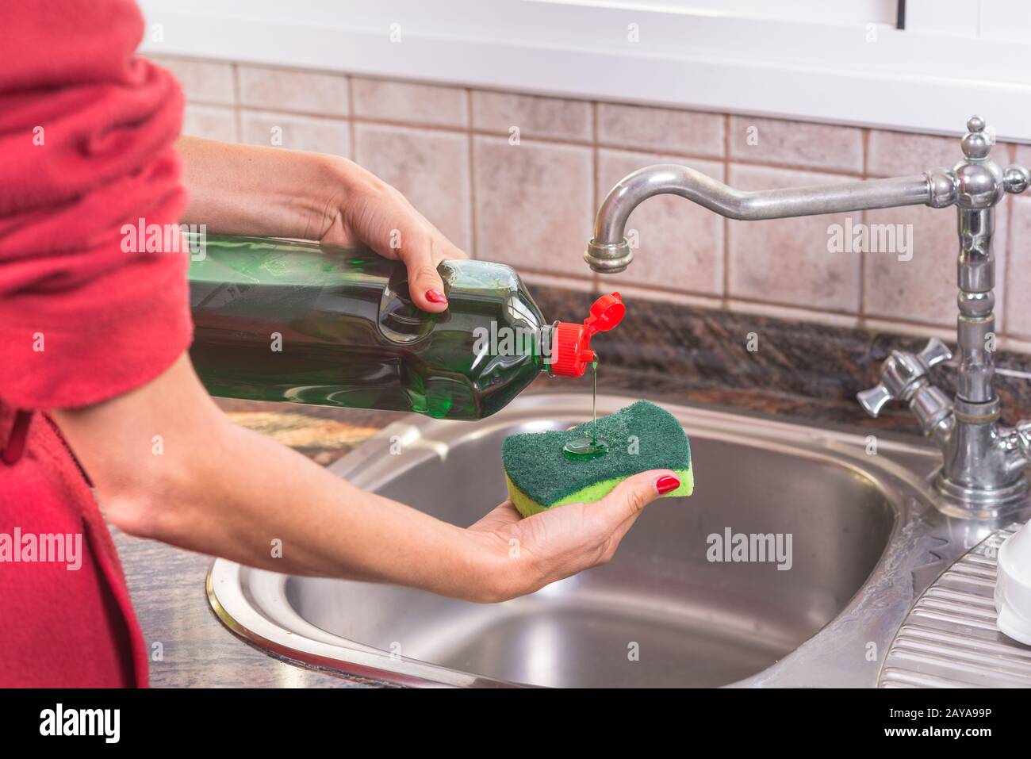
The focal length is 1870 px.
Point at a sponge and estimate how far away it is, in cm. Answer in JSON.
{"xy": [598, 474], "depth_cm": 110.3}
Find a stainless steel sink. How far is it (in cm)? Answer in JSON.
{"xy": [648, 573], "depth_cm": 136.6}
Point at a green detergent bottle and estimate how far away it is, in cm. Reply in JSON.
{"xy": [372, 330], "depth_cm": 109.0}
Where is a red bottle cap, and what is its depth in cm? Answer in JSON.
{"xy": [580, 336], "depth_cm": 103.2}
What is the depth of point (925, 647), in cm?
105.7
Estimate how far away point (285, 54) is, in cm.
149.6
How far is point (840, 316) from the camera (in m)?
1.34
